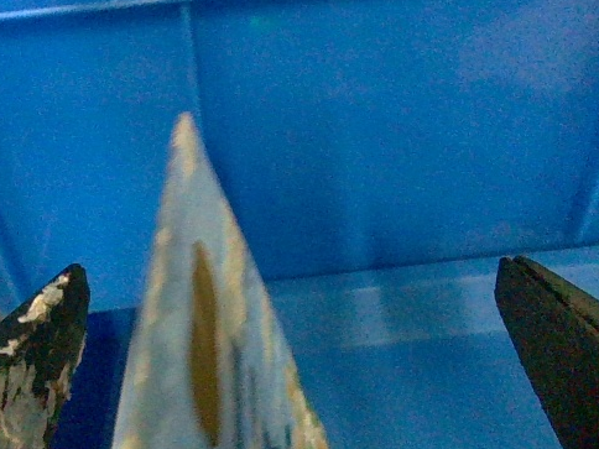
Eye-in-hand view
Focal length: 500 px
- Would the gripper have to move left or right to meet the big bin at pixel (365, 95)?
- Right.
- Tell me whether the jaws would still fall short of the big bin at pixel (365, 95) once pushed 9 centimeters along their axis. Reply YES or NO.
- YES.
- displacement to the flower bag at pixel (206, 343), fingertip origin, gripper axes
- 1.9 centimeters left, then 1.5 centimeters down, then 0.4 centimeters back.
